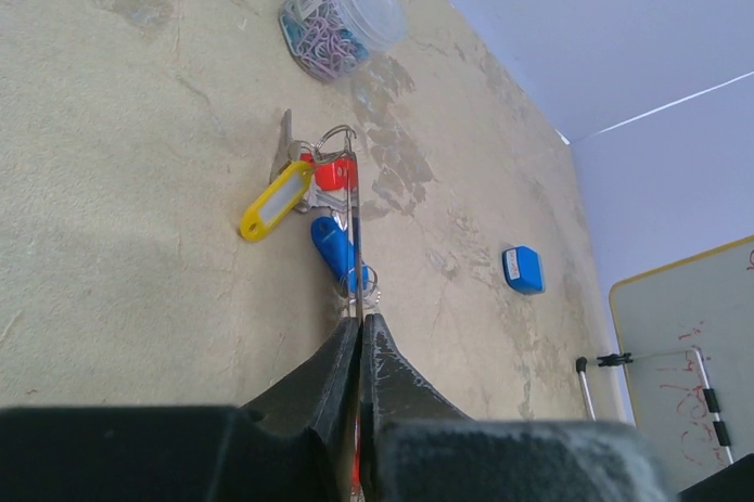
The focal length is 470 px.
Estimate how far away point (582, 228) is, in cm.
75.5
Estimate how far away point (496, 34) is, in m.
0.63
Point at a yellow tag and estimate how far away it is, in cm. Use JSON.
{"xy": [276, 198], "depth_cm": 22.4}
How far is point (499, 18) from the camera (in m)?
0.60
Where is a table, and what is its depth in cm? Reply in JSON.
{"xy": [85, 254], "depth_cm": 16.5}
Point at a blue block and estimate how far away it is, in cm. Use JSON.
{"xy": [523, 269], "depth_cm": 45.1}
